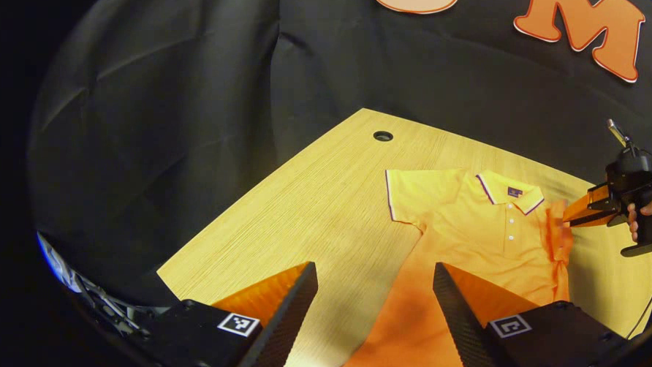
* **point <423, 289> z distance from camera (millimeters):** 249
* **point <227, 144> camera distance (millimeters):** 613
* **point <292, 278> depth value (millimeters):** 132
* **camera-to-point <467, 0> distance (millimeters):** 240
